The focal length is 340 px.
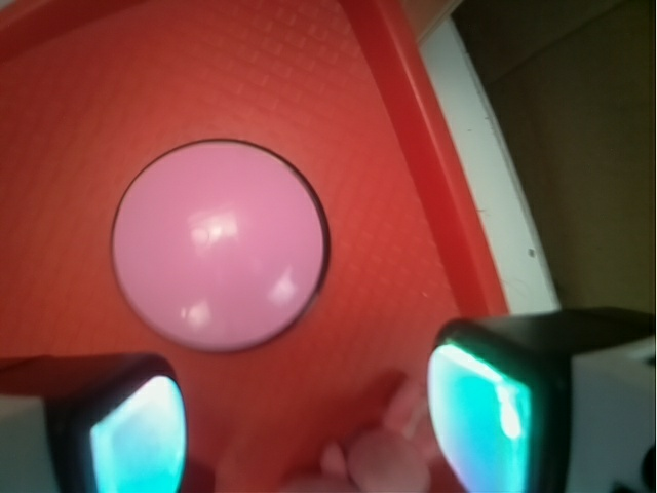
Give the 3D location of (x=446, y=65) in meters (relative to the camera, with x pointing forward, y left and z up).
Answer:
(0.169, -0.069, 0.096)

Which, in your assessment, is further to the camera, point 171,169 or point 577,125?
point 577,125

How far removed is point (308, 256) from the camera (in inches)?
4.66

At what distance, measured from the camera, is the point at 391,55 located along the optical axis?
0.144m

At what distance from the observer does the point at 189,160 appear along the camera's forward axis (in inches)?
4.29

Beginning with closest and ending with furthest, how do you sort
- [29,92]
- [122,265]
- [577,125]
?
[122,265], [29,92], [577,125]

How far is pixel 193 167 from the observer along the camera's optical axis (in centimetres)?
10.9

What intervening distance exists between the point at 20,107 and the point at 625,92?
10.03 inches

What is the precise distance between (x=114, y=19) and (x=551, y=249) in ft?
0.808

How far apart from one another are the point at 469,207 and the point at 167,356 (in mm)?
148

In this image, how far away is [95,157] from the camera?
0.443 feet

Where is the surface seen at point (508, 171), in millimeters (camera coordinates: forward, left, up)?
(179, -107, 44)

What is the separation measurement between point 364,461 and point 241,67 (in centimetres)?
17.8

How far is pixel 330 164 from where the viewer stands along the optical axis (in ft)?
0.504

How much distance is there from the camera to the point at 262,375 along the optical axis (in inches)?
5.96

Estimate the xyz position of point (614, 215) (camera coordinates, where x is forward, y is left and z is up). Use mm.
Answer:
(151, -146, 17)

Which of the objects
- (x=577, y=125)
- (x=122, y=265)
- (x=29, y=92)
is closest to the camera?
(x=122, y=265)

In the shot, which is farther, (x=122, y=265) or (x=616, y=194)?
(x=616, y=194)

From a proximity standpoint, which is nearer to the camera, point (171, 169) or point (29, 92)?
point (171, 169)

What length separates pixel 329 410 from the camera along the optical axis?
15.8 centimetres

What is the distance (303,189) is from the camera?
117 millimetres

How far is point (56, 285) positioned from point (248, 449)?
0.110 metres

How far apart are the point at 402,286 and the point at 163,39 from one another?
0.153m
